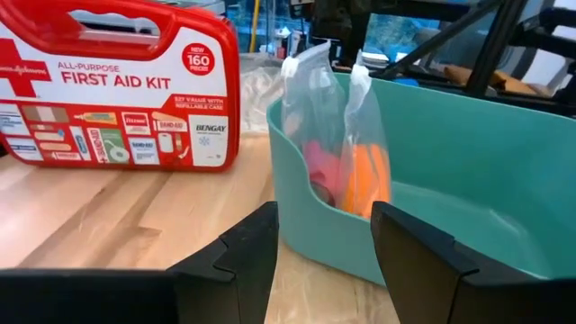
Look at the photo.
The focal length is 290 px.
Question: In this picture, how far from the camera is the spot at [278, 115] (mm)? Reply in plain English.
Answer: Roughly 247 mm from the viewpoint.

Question: In this picture, how far from the camera is the spot at [231, 47] (mm)? Reply in plain English.
Answer: Roughly 275 mm from the viewpoint.

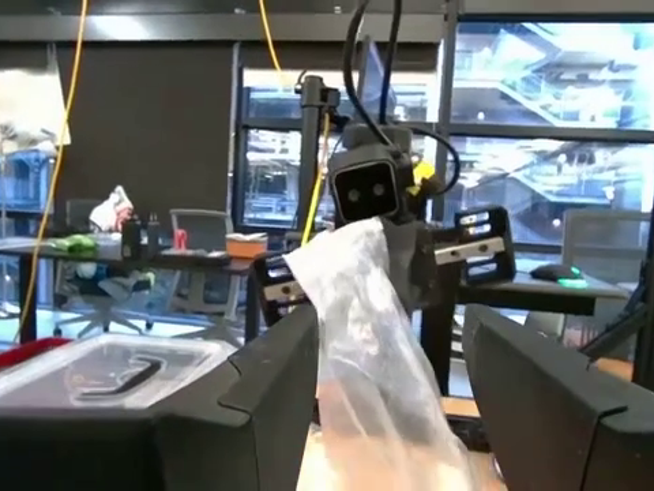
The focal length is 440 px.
Question: In this picture, how far from the camera is the spot at [98, 87] (mm)? Reply in plain English.
Answer: Roughly 3576 mm from the viewpoint.

Question: In this picture, how far from the camera is the spot at [631, 68] (mm)? Reply in plain English.
Answer: Roughly 3387 mm from the viewpoint.

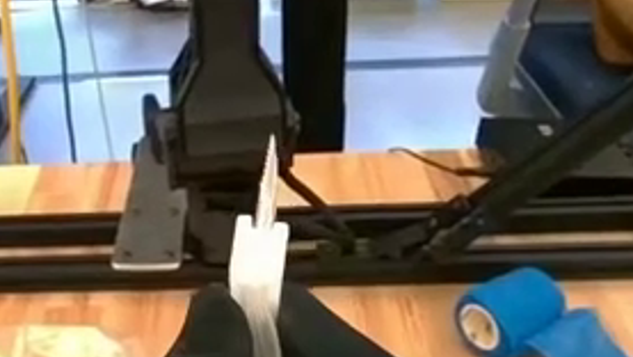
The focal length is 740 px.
Question: In this picture, how far from the camera is the spot at [446, 44] (mm)? Reply in plain English.
Answer: Roughly 2873 mm from the viewpoint.

Question: In this picture, how far from the camera is the spot at [378, 154] (mm)? Reply in plain English.
Answer: Roughly 701 mm from the viewpoint.

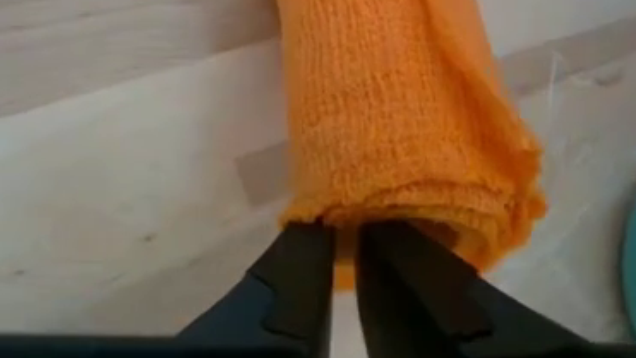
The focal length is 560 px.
Question: In this picture, how far from the camera is the spot at [352, 137] (mm)? Reply in plain English.
Answer: Roughly 103 mm from the viewpoint.

Question: In this picture, how far from the camera is the spot at [597, 165] (mm)? Reply in plain English.
Answer: Roughly 232 mm from the viewpoint.

